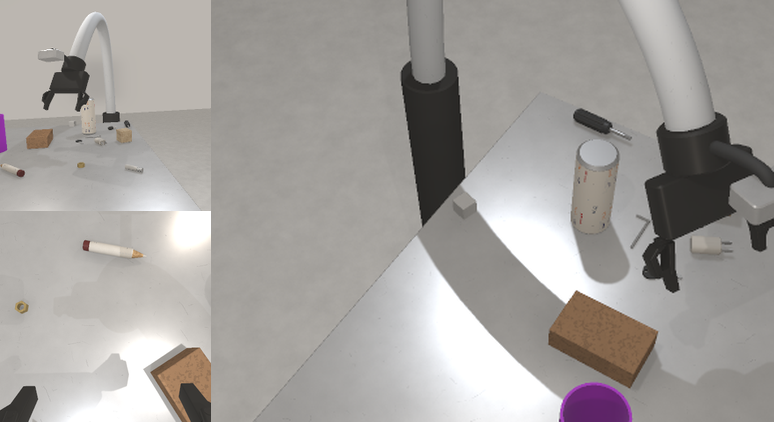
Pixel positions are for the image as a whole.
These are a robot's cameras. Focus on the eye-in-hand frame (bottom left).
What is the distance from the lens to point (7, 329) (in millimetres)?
266

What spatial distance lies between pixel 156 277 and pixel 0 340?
10.04 inches

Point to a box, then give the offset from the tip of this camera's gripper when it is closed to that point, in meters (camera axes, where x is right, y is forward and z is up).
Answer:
(197, 374), offset (0.111, 0.085, -0.014)

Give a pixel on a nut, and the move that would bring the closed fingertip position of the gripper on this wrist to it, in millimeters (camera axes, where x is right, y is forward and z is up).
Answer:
(18, 307), offset (-133, 134, 70)

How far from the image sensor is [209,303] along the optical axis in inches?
10.81

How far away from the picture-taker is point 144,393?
250 millimetres

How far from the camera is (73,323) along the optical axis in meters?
0.268

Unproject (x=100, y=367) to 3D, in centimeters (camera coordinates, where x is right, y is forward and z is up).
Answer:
(-0.8, 25.6, -7.4)

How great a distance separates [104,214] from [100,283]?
12.3 centimetres

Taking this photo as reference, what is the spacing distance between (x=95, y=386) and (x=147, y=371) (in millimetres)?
76

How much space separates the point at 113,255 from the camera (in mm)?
290

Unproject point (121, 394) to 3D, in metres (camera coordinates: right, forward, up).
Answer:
(0.022, 0.250, -0.108)

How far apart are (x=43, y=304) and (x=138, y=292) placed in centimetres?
14.9

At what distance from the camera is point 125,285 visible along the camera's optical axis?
0.918 feet

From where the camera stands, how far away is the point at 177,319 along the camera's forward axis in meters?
0.270

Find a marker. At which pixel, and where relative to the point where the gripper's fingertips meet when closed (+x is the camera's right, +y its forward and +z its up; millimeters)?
(111, 249), offset (8, 141, 159)

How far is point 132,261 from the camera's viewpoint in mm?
288
